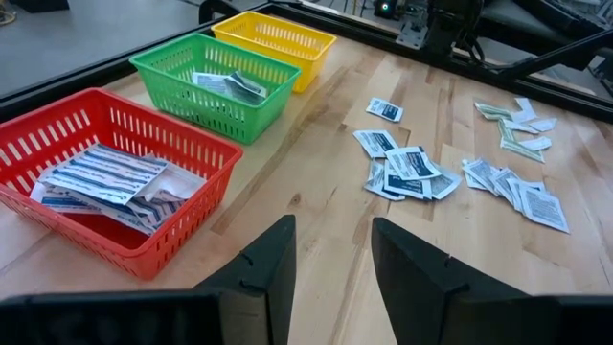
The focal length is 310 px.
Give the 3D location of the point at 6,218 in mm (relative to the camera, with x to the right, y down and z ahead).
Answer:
(-222, 32, 225)

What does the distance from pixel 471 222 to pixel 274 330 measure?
296 mm

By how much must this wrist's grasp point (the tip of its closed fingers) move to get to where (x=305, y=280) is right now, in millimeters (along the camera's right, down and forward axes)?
(-13, 60, 123)

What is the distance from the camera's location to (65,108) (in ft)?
0.81

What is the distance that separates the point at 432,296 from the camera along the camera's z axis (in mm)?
65

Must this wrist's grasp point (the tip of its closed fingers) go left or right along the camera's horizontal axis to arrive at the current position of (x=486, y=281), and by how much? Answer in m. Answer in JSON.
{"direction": "right", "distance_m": 0.026}

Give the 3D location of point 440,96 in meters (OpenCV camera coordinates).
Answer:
(0.222, -0.134, 0.523)

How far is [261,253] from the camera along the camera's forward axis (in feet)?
0.25

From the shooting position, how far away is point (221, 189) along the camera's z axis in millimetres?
248

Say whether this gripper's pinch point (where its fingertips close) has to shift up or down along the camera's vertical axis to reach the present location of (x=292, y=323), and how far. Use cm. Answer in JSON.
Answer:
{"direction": "down", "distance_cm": 8.1}

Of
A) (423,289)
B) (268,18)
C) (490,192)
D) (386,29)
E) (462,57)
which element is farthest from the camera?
(386,29)

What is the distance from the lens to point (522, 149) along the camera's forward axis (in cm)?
43.6

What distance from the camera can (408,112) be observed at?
0.46m

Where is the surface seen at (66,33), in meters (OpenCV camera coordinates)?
(-1.818, -1.066, 2.300)

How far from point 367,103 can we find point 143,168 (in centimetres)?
31.8

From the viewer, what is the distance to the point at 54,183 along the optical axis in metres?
0.20

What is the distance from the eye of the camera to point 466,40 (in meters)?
0.61

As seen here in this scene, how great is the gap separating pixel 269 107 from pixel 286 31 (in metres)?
0.23

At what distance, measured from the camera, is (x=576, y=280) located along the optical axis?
0.28 m

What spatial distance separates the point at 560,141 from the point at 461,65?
8.97 inches

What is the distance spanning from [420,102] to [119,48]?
8.258 feet

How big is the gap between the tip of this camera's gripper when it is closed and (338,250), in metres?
0.15

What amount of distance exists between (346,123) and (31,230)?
0.33 m

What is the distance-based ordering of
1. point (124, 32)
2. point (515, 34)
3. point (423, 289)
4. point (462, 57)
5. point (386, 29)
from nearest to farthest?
point (423, 289) < point (462, 57) < point (386, 29) < point (515, 34) < point (124, 32)

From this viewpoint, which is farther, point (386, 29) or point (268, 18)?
point (386, 29)

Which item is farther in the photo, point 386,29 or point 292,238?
point 386,29

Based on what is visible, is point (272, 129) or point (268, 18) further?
point (268, 18)
